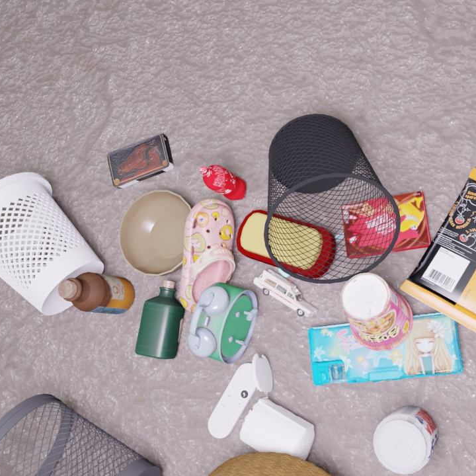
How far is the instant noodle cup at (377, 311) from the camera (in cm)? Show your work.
Edge pixels: (375, 274), (375, 350)
Actual span: about 11.0 cm
Span in the image = 350 - 274 = 76 px
Focal length: about 610 px
Distance from the camera = focal length * actual span / span in the image = 610 * 11.0 / 76 = 88.3 cm
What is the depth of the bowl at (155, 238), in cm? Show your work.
Edge pixels: (155, 190), (155, 275)
Actual span: about 15.0 cm
Span in the image = 275 - 190 = 85 px
Distance from the camera = focal length * actual span / span in the image = 610 * 15.0 / 85 = 107.6 cm
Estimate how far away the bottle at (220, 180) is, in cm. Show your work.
Edge pixels: (200, 168), (244, 195)
Actual span: about 8.6 cm
Span in the image = sqrt((244 - 200)^2 + (195 - 168)^2) = 52 px
Distance from the camera = focal length * actual span / span in the image = 610 * 8.6 / 52 = 100.9 cm
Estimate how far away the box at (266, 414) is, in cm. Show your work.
Edge pixels: (264, 355), (264, 451)
Actual span: about 15.1 cm
Span in the image = 451 - 355 = 96 px
Distance from the camera = focal length * actual span / span in the image = 610 * 15.1 / 96 = 95.9 cm
